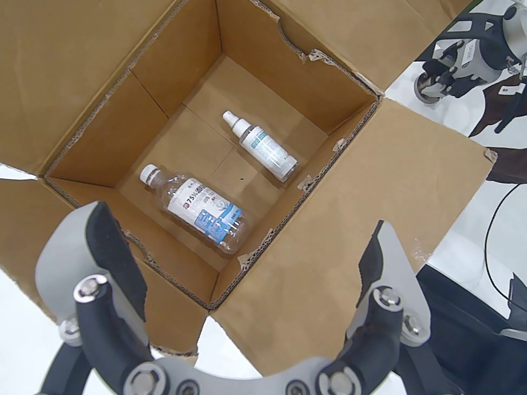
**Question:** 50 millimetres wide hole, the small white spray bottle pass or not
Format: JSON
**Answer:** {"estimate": true}

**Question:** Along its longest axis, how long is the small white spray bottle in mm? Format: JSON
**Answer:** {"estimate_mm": 141}

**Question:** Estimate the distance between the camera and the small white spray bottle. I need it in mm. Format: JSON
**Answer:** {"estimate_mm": 388}

